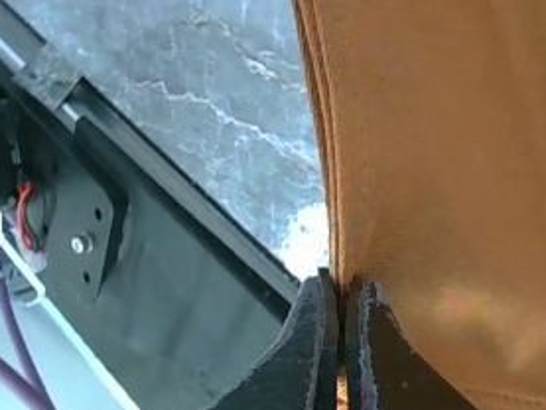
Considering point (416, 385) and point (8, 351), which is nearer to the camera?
point (416, 385)

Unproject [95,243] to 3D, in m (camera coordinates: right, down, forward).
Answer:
(-0.084, 0.018, 0.382)

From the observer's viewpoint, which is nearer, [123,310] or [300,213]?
[300,213]

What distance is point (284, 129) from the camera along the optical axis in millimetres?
282

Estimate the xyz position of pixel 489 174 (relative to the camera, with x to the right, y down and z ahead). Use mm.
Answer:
(50, -7, 174)

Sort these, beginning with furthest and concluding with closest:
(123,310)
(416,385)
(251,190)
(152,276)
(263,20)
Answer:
1. (123,310)
2. (152,276)
3. (251,190)
4. (263,20)
5. (416,385)

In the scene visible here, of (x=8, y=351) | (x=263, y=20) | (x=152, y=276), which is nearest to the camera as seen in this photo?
(x=263, y=20)

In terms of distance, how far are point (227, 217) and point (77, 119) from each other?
0.112m

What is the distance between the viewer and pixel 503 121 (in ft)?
0.581

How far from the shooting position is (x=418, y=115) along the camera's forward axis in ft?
0.557

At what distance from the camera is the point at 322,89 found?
0.560 ft

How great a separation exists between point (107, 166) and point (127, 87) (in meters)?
0.044

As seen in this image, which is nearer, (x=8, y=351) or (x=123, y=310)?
(x=123, y=310)

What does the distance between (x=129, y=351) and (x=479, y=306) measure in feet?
0.828

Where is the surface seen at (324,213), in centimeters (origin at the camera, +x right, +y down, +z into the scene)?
(1.9, 0.3, 27.6)

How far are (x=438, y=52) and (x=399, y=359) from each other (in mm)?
93

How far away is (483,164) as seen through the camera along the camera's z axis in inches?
6.84

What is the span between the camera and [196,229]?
339mm

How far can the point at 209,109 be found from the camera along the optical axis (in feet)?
1.021

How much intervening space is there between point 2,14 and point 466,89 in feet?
1.050

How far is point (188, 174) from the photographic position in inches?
13.04

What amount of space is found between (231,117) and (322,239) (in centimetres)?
6.1

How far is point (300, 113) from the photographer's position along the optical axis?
0.898 ft
